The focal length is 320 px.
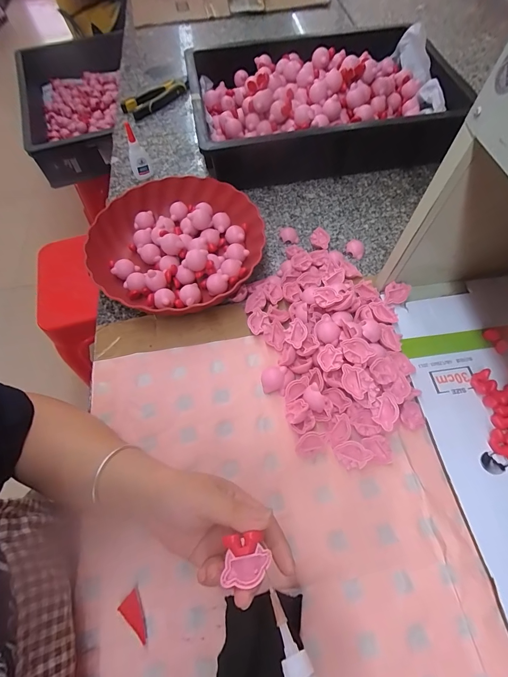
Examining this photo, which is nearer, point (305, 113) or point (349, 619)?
point (349, 619)

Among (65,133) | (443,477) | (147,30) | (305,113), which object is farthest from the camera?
(65,133)

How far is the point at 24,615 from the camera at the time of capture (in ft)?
0.727

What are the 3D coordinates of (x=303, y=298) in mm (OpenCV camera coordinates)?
(64, -52, 414)

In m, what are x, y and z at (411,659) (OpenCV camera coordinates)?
(0.134, 0.273, 0.270)

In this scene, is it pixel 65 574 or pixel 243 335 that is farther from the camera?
pixel 243 335

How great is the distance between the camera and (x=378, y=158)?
20.94 inches

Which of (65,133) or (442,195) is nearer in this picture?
(442,195)

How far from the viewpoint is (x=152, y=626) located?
0.284 m

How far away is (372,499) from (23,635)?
0.984ft

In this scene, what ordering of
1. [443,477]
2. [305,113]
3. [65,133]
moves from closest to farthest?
1. [443,477]
2. [305,113]
3. [65,133]

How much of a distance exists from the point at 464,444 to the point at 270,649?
26.6 centimetres

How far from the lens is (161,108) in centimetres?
64.4

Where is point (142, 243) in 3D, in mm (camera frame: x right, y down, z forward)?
(-160, -137, 458)

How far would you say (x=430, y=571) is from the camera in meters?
0.294

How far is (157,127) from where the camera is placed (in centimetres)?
62.4

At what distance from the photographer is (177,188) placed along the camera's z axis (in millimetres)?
492

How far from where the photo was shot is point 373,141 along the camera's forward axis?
0.502 metres

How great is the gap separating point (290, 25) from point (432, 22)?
359 mm

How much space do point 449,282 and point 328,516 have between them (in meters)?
0.332

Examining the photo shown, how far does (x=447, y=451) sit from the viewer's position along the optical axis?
0.336 m

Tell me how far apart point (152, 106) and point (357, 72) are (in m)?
0.394

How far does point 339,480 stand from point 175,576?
0.596 feet
